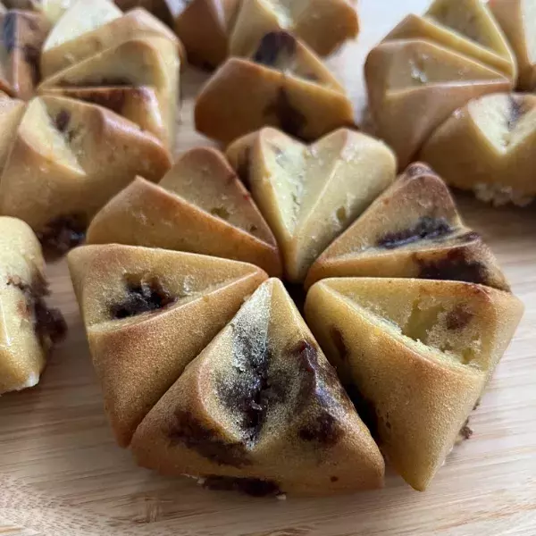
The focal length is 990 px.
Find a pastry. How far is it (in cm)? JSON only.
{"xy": [261, 411], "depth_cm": 15.8}
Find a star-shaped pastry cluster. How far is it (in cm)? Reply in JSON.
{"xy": [257, 331], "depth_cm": 16.6}
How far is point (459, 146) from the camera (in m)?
0.205
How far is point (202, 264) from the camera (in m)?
0.176
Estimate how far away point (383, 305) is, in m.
0.170
